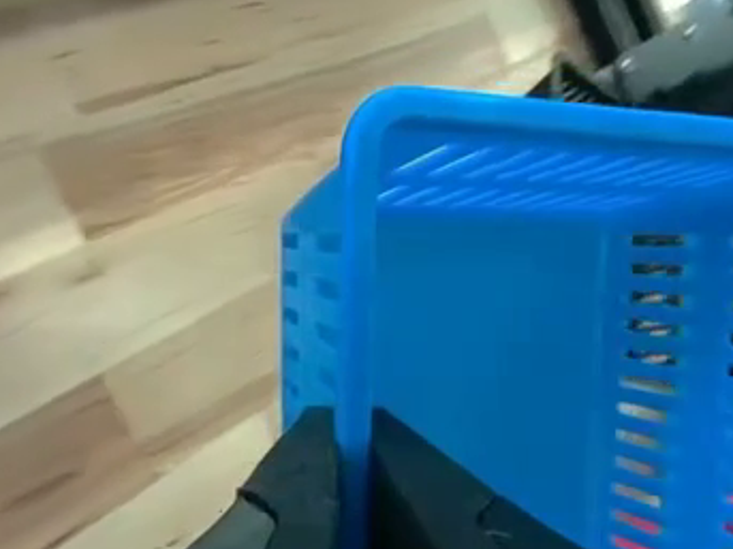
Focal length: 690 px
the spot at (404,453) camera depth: 8.7cm
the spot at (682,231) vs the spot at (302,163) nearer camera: The spot at (682,231)
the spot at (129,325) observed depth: 25.0cm
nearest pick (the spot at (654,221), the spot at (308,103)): The spot at (654,221)
